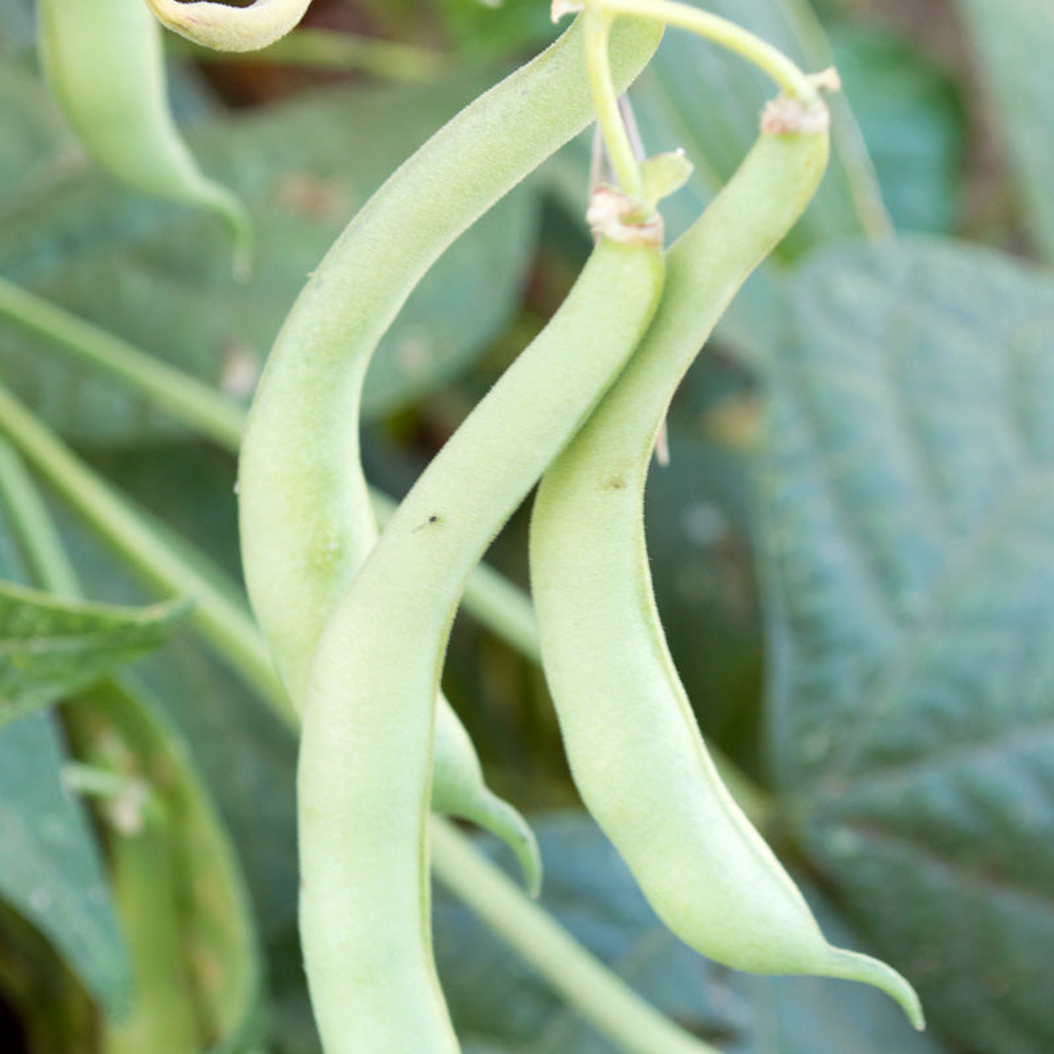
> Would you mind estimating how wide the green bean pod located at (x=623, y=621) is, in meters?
Something like 0.014 m.
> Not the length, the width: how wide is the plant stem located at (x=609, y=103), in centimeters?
That'd be about 0.3 cm.
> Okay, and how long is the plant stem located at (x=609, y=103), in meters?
Looks like 0.021 m.
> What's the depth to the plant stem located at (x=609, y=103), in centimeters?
21.5 cm, roughly.
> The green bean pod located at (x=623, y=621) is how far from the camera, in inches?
It's 9.1 in away.
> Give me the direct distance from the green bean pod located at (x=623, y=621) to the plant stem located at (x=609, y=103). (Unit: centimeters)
5.9 cm or so.
